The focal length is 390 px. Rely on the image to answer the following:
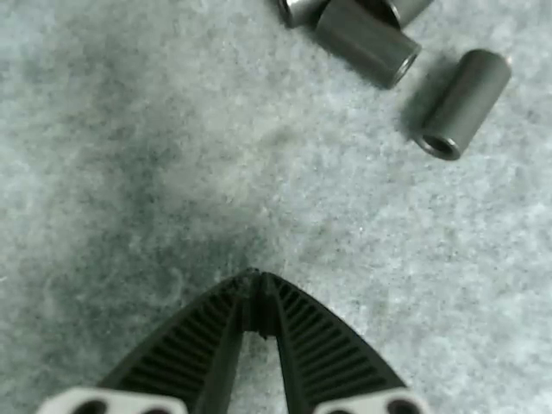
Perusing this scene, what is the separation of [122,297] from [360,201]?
91 millimetres

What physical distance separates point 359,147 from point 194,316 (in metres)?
0.082

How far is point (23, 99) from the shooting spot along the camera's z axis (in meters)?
0.153

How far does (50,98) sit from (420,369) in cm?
16.8

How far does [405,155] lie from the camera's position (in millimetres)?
140

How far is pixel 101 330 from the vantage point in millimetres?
137

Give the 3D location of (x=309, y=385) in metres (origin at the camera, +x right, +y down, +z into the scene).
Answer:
(0.005, 0.038, 0.083)

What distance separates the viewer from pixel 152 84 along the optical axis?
15.0 centimetres

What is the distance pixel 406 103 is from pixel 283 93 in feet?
0.150

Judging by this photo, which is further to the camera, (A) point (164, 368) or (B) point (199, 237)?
(B) point (199, 237)

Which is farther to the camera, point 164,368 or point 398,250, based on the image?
point 398,250

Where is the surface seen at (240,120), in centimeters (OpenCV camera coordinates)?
(-1.7, -3.3, 14.6)

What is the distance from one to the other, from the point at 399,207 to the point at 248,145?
0.194 ft

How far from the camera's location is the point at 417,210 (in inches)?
5.39

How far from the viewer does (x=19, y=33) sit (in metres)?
0.158

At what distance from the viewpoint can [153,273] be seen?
13.9 cm

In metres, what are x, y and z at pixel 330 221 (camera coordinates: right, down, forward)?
(0.016, 0.005, 0.138)

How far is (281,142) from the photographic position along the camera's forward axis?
0.144m

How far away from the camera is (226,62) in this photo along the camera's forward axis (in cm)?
15.0

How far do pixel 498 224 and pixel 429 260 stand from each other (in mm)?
26

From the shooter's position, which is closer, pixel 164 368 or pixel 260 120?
pixel 164 368
